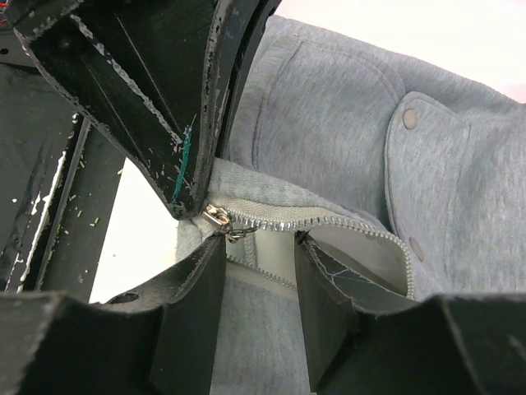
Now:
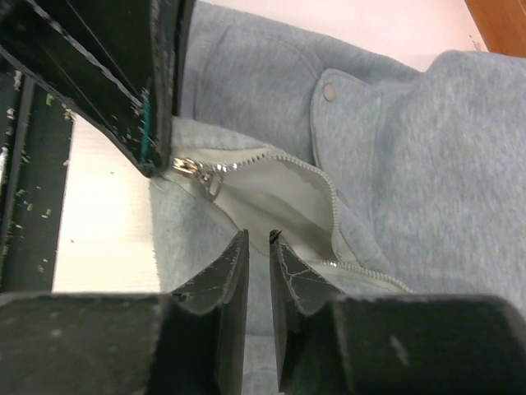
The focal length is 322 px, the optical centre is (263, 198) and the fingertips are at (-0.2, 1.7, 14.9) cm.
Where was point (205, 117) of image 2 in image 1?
[265, 140]
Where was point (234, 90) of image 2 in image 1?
[303, 111]
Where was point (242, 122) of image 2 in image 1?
[308, 147]
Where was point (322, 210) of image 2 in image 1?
[391, 265]
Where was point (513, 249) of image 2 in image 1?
out of view
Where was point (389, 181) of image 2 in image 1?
[474, 230]
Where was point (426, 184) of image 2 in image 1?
[524, 240]
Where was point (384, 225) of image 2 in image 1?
[464, 283]
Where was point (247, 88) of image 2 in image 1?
[318, 110]
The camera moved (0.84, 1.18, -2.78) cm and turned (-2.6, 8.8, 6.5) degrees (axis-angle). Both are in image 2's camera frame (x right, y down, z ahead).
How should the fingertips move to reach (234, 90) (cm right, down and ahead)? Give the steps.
In image 1: (303, 111)
Lens distortion: small
Corrected for the turn = (303, 111) rotated by (2.6, -8.8, -6.5) degrees = (243, 94)
Parallax in x = 243 - 234 = 9 px, too small to triangulate
Estimated depth ≈ 24.4 cm
Right of the camera = (x - centre x) · depth / focal length = (234 - 263) · 24.4 / 322 = -2.2 cm
Down from the camera = (y - centre y) · depth / focal length = (90 - 198) · 24.4 / 322 = -8.2 cm
From the fingertips = (right, down, depth) - fingertips = (-2.2, -8.2, 24.4) - (-0.2, 1.7, 14.9) = (-2.0, -9.9, 9.5) cm
Would closing now pinch that exact spot? no
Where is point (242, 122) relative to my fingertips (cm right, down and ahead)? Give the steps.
In image 1: (308, 147)
Lens distortion: small
Corrected for the turn = (308, 147) rotated by (2.6, -8.8, -6.5) degrees = (252, 130)
Parallax in x = 252 - 242 = 10 px
Pixels from centre = 252 - 263 = -11 px
Depth = (focal length · move right - pixels from centre · move ahead) / parallax = (322 · 0.84 - (-11) · (-2.78)) / 10 = (270.48 - 30.58) / 10 = 239.9 / 10 = 24.0 cm
Right of the camera = (x - centre x) · depth / focal length = (242 - 263) · 24.0 / 322 = -1.6 cm
Down from the camera = (y - centre y) · depth / focal length = (122 - 198) · 24.0 / 322 = -5.7 cm
From the fingertips = (right, down, depth) - fingertips = (-1.6, -5.7, 24.0) - (-0.2, 1.7, 14.9) = (-1.4, -7.4, 9.1) cm
Would closing now pinch that exact spot? no
